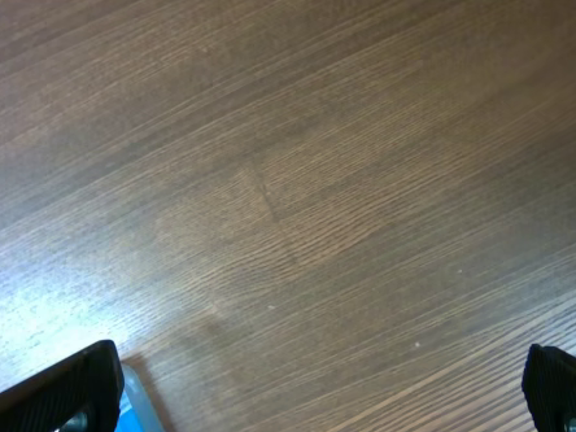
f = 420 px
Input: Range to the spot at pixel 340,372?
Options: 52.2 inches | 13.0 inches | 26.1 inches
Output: 13.0 inches
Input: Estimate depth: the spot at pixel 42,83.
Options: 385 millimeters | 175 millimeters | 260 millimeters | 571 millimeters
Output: 385 millimeters
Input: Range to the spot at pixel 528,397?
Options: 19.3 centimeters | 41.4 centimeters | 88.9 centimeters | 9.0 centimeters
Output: 9.0 centimeters
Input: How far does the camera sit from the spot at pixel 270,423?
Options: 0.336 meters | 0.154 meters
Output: 0.336 meters
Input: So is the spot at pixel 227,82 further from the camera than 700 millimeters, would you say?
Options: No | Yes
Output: No
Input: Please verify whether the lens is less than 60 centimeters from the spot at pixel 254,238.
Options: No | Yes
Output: Yes
